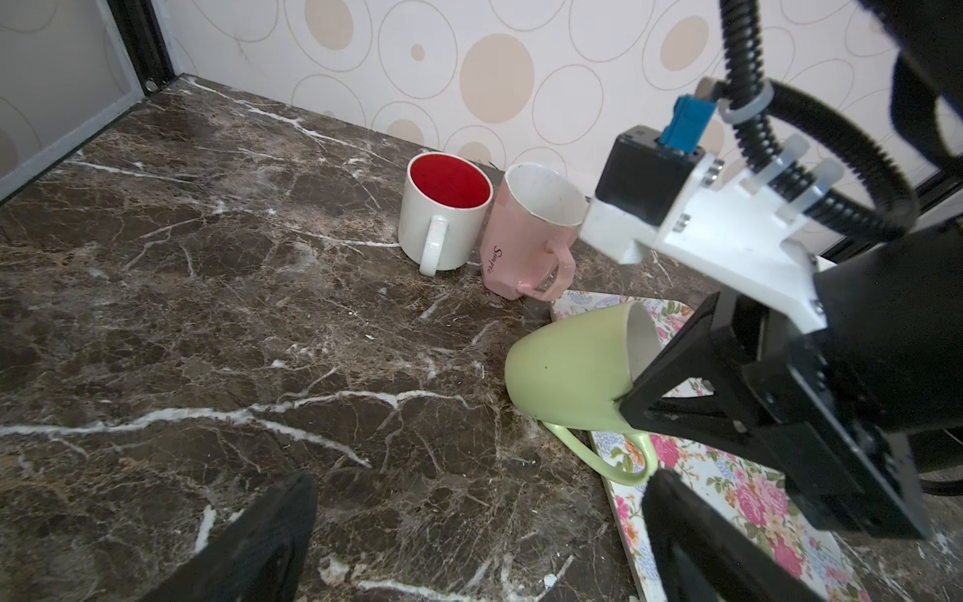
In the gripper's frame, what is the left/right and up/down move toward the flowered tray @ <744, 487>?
Right 24.6 cm, then down 19.7 cm

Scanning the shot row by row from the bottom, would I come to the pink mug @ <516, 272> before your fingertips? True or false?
False

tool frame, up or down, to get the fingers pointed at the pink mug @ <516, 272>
Down

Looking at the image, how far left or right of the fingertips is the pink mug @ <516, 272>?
Right 3.6 cm

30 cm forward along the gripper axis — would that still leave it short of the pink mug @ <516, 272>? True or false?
False

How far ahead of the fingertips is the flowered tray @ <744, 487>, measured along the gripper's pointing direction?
Roughly 14.1 cm

